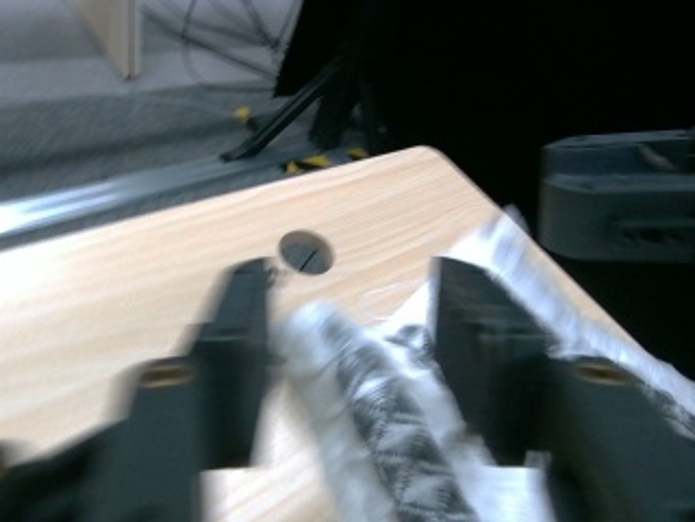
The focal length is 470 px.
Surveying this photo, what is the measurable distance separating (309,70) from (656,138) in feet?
4.416

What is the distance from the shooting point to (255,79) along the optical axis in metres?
1.706

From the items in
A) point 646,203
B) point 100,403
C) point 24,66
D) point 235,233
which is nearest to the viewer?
point 646,203

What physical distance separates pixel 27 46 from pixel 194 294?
5.072ft

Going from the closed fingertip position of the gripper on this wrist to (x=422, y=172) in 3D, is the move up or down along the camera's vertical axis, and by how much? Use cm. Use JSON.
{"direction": "up", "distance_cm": 10.6}

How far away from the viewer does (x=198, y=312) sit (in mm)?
332

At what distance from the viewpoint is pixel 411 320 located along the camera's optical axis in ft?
1.295

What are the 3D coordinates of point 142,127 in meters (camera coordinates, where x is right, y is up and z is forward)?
(-0.607, 0.395, 1.352)

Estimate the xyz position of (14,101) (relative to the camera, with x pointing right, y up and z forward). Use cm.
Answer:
(-92.4, 44.3, 123.8)

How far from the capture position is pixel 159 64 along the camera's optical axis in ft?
5.155

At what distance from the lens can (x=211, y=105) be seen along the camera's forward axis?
152.4cm

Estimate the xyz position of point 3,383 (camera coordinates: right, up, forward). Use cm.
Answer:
(-19.9, -7.1, 25.8)

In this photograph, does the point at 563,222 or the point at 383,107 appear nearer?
the point at 563,222

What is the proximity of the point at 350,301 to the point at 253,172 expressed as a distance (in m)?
1.054

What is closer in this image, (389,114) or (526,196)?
(526,196)

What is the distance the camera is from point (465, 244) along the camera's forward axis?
48.1cm

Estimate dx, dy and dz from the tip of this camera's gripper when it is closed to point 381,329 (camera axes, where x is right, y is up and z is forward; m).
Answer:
(0.024, -0.047, 0.264)

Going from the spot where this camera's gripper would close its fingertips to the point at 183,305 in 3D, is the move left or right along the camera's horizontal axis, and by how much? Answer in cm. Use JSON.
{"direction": "left", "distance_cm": 12.0}

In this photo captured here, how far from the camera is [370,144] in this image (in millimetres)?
1443

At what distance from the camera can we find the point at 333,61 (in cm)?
132.4

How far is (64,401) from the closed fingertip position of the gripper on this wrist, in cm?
23.7

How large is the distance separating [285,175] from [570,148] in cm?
129.0

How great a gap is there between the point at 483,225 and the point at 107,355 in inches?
15.04

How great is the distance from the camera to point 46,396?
262mm

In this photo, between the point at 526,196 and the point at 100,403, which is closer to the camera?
the point at 100,403

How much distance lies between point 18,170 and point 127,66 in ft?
1.716

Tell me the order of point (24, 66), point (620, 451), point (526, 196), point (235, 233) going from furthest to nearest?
point (24, 66) → point (526, 196) → point (235, 233) → point (620, 451)
